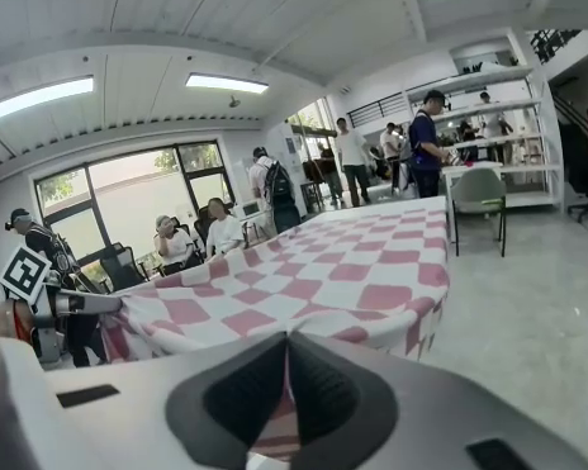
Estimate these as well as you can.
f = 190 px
1. what's the gap in depth from pixel (x=238, y=229) to pixel (x=143, y=147)
Report lengths in m. Leave out the unit.
0.61
2. How far into the scene is pixel (x=300, y=74), counting from the camera (m)? Leave out the unit.
2.60
3. depth from camera for pixel (x=181, y=226)
Report lengths in m. Leave out the unit.
2.45
4. State how much farther from the camera pixel (x=318, y=107) is than pixel (x=299, y=191). Report lengths in m. Leave out the unit.
1.60
5. Report the depth value at pixel (x=246, y=205). Report lengths in m. Leave out the unit.
3.14
6. Distance of pixel (x=299, y=191) relative to pixel (x=300, y=74) (m)? Leave out the unit.
2.58
7. How far is pixel (x=238, y=229) from pixel (x=246, y=205) (m)? Leave out the unit.
1.11
